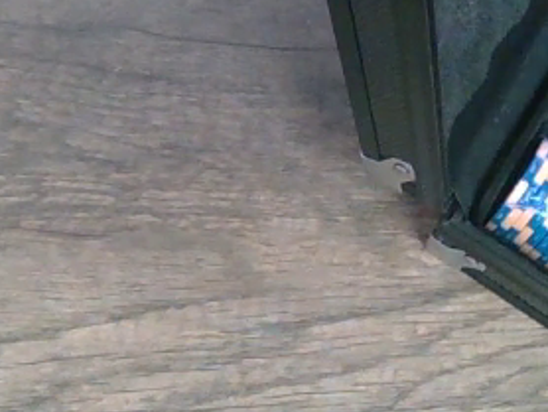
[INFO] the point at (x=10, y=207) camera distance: 0.294 m
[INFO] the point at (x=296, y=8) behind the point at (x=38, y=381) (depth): 0.057 m
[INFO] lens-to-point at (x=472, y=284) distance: 0.299 m
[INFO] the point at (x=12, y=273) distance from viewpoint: 0.287 m
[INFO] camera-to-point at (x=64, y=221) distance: 0.295 m
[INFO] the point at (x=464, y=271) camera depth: 0.296 m
